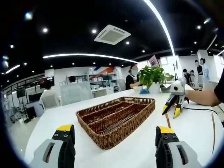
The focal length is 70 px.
[request] depth of the brown wicker tray near 105,137
[reply] Looking through the camera, the brown wicker tray near 105,137 is about 14.2 centimeters away.
[request] I'd like the distance from the camera to the stick near 168,120.
[reply] The stick near 168,120 has a depth from the camera of 21.1 centimeters.
[request] Which one is closer to the lens, the surface at 121,133 or the surface at 77,56, in this image?
[reply] Weighing the surface at 121,133 against the surface at 77,56 for camera distance, the nearer is the surface at 121,133.
[request] In this picture, how far from the camera is the potted plant near 152,79?
[reply] From where the picture was taken, the potted plant near 152,79 is about 67.8 centimeters away.
[request] distance from camera to the surface at 114,94?
[reply] The estimated depth of the surface at 114,94 from the camera is 110.1 centimeters.
[request] Could you estimate how far the surface at 90,39 is from the camera?
[reply] Seen from the camera, the surface at 90,39 lies at a depth of 228.9 centimeters.
[request] Find which of the surface at 168,82 and the surface at 83,92 lies farther from the camera.
[reply] Of the two, the surface at 168,82 and the surface at 83,92, the farther is the surface at 168,82.
